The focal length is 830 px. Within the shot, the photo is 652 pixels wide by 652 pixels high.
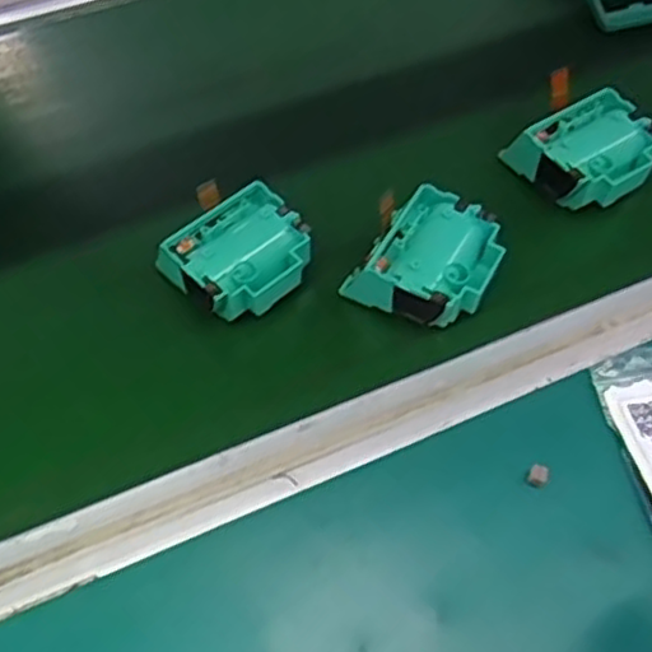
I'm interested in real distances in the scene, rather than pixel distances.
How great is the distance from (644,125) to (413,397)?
23.5 centimetres

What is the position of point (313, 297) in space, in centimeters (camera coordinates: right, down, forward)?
(-0.7, -1.8, 50.6)

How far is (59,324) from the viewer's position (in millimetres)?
517

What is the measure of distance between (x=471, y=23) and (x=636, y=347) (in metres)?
0.323

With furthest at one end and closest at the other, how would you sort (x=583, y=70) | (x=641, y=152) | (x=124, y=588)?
1. (x=583, y=70)
2. (x=641, y=152)
3. (x=124, y=588)

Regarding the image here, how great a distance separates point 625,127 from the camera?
523 mm

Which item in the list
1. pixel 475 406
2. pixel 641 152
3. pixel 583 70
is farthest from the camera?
pixel 583 70

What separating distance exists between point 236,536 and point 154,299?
164 millimetres

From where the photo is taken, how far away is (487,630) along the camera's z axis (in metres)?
0.394

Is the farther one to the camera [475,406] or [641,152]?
[641,152]

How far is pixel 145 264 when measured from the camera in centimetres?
52.0

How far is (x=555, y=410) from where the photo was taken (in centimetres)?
45.2

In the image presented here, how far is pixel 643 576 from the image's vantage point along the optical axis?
403mm

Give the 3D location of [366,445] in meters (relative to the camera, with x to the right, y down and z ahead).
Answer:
(0.021, 0.063, 0.445)

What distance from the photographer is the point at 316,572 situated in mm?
406

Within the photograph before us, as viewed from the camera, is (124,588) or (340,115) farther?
(340,115)

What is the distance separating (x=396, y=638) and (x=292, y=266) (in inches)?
7.97

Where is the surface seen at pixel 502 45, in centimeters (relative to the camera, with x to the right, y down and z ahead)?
(13.8, -22.0, 63.7)

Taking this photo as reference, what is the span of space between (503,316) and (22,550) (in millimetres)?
291

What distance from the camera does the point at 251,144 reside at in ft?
2.170

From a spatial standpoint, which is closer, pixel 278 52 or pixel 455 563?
pixel 455 563

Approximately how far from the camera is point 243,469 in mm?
439

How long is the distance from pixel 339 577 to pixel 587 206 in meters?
0.284
